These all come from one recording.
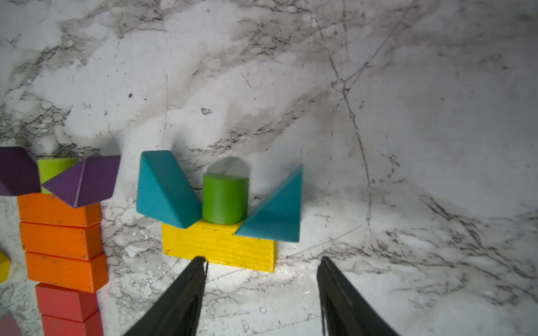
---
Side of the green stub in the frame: left.
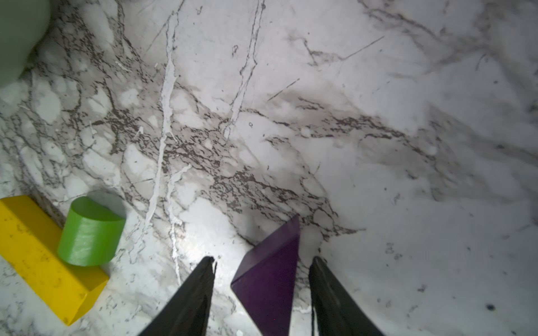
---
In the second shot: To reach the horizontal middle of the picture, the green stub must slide right.
